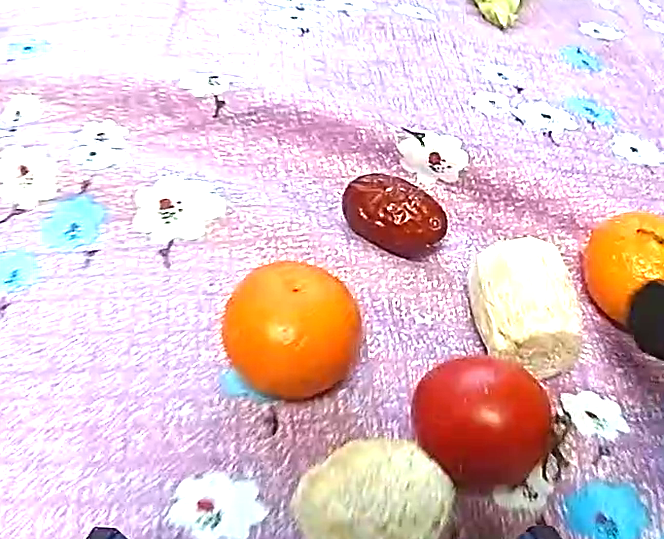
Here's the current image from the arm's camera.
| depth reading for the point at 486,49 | 29.0cm |
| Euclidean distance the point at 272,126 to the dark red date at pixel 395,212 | 6.0cm |
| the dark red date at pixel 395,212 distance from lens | 18.3cm |
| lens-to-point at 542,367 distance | 15.3cm |
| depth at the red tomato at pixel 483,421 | 13.0cm |
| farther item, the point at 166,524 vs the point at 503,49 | The point at 503,49 |
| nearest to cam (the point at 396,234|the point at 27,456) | The point at 27,456 |
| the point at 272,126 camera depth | 21.4cm |
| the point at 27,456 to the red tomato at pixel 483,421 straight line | 10.8cm |
